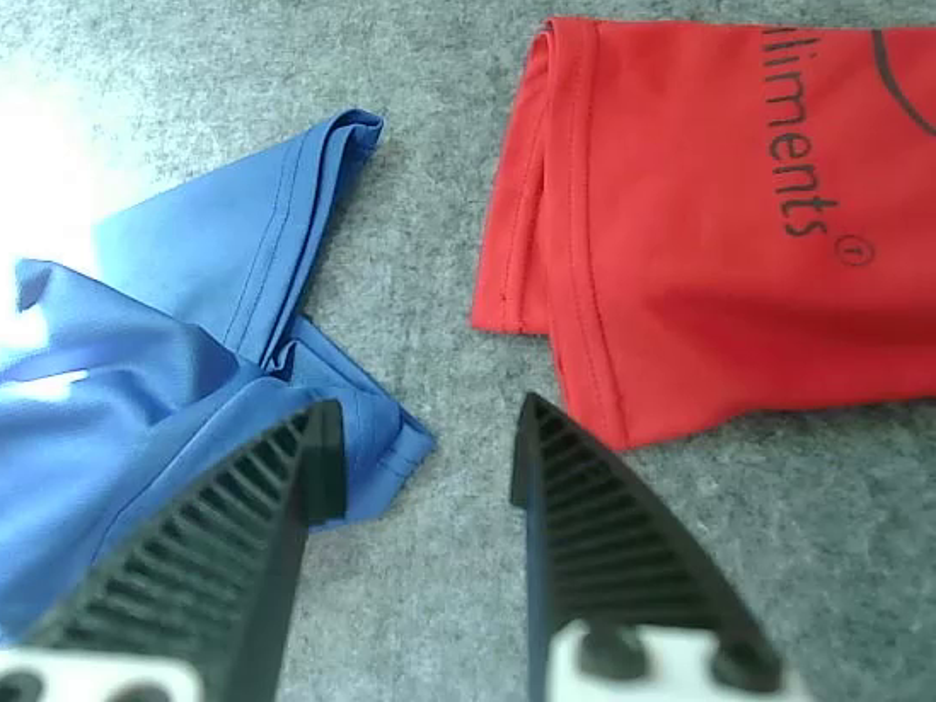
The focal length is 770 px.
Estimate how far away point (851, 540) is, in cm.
24.8
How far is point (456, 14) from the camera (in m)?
0.32
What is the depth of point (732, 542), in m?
0.26
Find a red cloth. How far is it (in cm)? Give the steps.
Pixel: (710, 225)
Edges: (704, 26), (704, 428)
Apparent span = 428 − 26 = 402 px
Real span ≈ 14.6 cm
Depth = focal length × real span / apparent span = 770 × 14.6 / 402 = 28.0 cm
